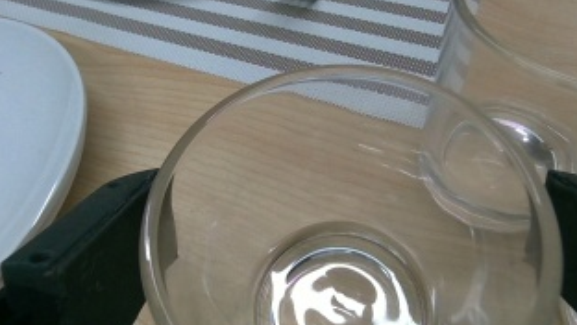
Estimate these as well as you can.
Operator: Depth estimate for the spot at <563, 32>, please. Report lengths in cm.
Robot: It's 14 centimeters away.
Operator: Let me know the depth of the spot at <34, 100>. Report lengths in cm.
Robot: The depth is 20 centimeters.
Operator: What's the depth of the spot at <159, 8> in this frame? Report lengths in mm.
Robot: I'd say 259 millimeters.
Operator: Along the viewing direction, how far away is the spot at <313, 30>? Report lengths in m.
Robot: Around 0.23 meters.
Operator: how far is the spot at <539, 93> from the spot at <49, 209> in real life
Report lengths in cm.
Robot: roughly 16 centimeters
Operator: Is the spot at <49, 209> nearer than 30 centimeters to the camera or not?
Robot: Yes
